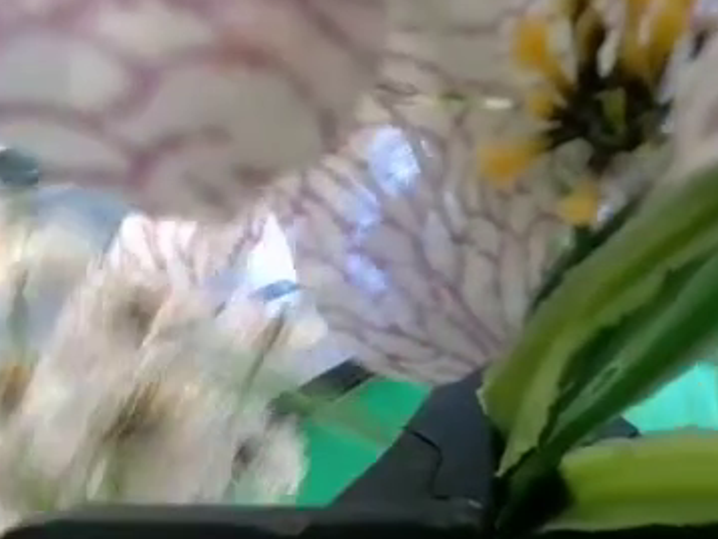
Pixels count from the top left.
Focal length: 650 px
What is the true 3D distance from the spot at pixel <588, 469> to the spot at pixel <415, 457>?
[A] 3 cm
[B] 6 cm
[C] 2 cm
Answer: C
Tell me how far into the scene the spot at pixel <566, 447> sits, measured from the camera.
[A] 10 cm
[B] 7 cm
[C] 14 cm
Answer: B
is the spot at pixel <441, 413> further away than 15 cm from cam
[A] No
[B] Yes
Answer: A
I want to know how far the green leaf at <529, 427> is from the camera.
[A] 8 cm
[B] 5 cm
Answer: A
